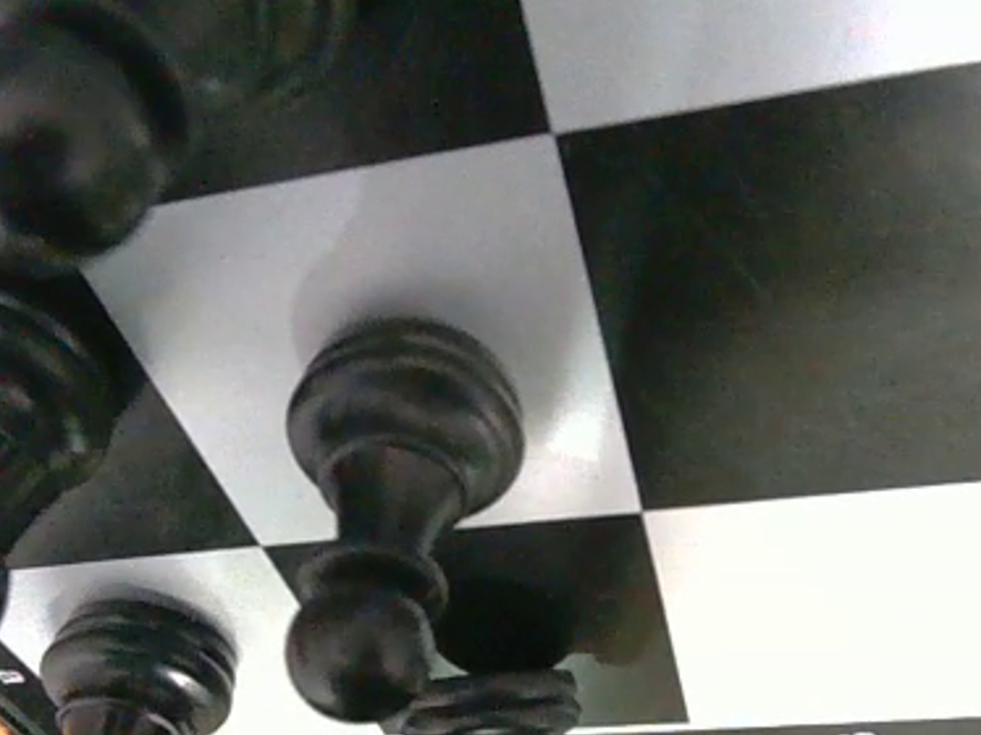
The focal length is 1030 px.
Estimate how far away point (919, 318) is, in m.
0.06
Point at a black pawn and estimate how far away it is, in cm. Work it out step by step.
Location: (402, 410)
Edge pixels: (403, 710), (407, 322)
Size in the image = sqrt((407 - 403)^2 + (710 - 322)^2) = 388 px
Physical size ≈ 2.4 cm
Distance = focal length * physical size / size in the image = 1030 * 2.4 / 388 = 6.4 cm
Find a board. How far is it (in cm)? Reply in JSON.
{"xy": [882, 200], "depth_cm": 5.6}
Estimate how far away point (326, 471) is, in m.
0.07
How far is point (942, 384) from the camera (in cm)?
6.5
